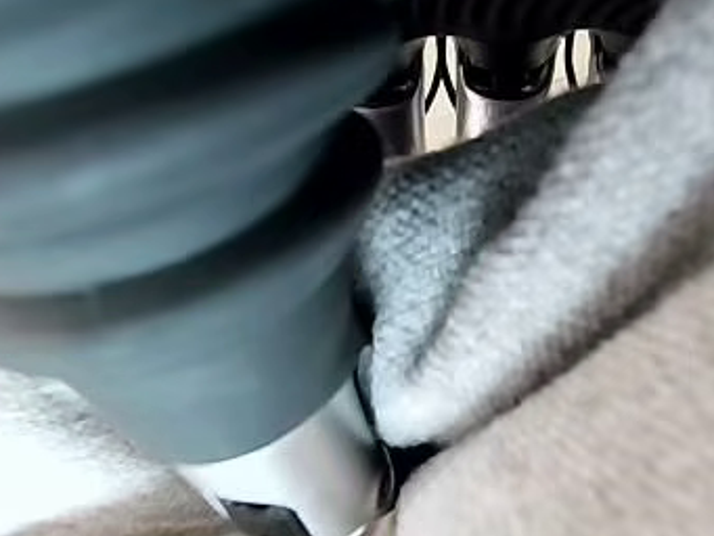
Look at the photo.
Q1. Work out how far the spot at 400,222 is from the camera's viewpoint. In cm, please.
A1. Around 7.8 cm.

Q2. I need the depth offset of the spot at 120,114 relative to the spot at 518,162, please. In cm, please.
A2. Around -3.4 cm.

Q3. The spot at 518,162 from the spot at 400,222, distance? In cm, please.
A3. Around 1.7 cm.

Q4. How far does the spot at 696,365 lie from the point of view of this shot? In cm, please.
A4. Around 5.9 cm.

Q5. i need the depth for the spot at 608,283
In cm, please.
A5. Around 7.0 cm.

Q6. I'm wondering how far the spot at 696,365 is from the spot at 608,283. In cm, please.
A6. Around 1.4 cm.

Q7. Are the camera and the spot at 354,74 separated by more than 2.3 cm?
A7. Yes.

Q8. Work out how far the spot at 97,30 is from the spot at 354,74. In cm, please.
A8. Around 2.0 cm.

